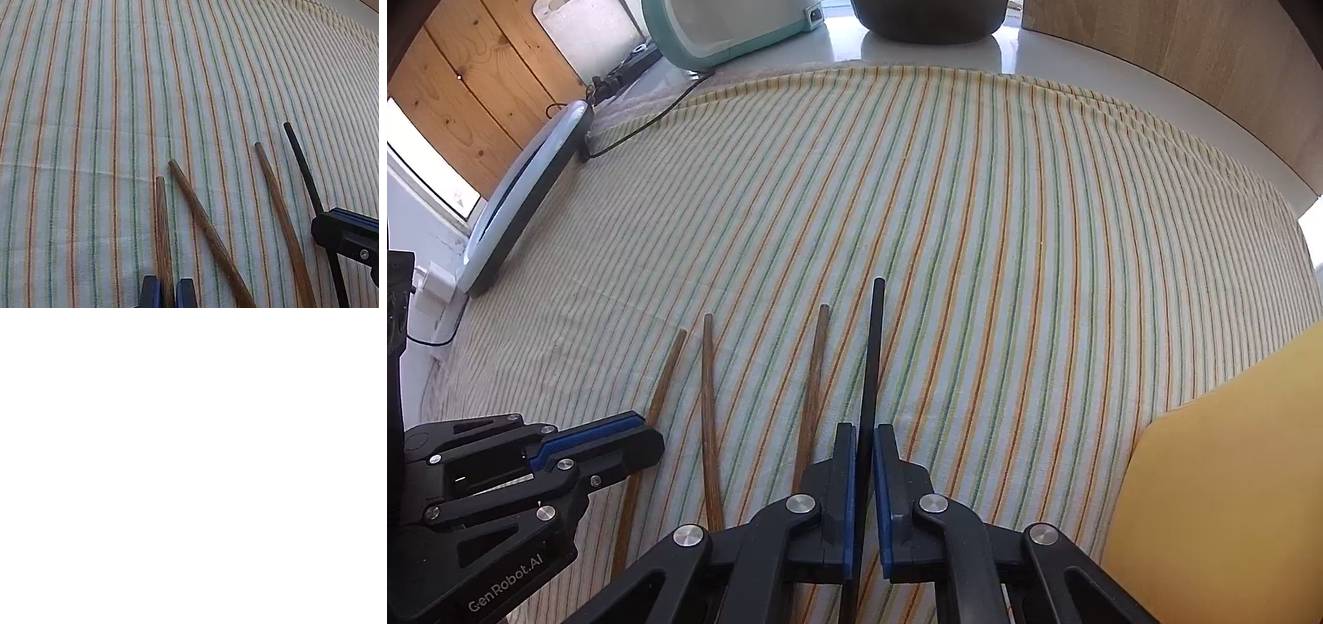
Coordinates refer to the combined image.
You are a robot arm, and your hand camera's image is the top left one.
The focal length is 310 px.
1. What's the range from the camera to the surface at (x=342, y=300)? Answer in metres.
0.146
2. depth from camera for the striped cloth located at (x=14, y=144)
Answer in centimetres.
12.9
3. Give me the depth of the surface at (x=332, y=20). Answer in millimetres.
327
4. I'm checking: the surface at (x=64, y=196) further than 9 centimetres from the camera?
yes
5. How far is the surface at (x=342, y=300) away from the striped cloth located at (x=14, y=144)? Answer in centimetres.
19.3
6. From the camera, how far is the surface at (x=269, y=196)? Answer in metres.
0.165
